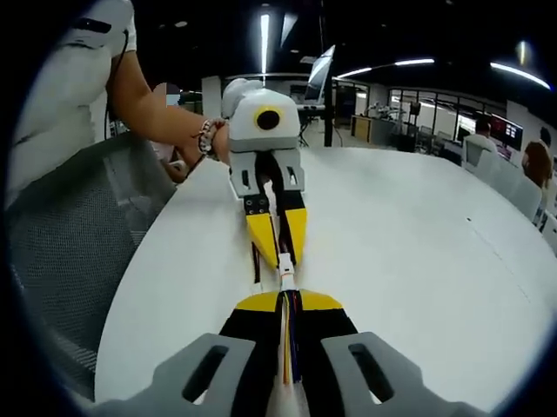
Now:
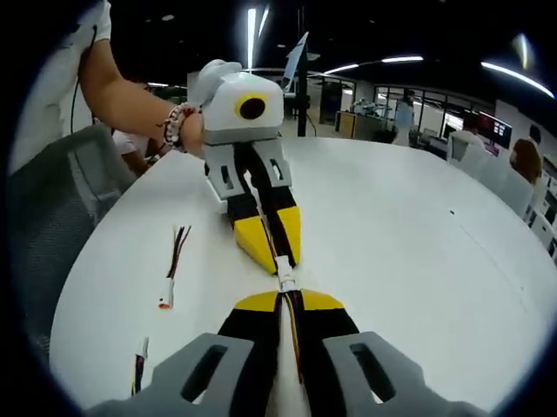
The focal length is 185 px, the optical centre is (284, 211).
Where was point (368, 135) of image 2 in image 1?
[383, 138]
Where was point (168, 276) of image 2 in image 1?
[248, 280]
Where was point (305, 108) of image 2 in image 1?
[330, 118]
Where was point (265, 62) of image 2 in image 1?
[278, 67]
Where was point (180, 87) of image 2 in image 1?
[195, 92]
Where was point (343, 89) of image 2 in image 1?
[357, 92]
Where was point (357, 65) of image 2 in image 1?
[370, 69]
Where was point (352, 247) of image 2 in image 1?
[393, 249]
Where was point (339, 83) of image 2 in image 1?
[353, 87]
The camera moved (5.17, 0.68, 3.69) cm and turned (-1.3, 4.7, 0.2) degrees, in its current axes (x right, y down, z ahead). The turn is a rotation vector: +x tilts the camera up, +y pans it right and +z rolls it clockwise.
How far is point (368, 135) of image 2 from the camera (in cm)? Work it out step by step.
In image 1: (383, 138)
Lens distortion: too large to triangulate
Estimated depth ≈ 441.4 cm
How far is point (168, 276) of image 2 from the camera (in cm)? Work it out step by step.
In image 1: (248, 280)
Lens distortion: too large to triangulate
Estimated depth ≈ 12.9 cm
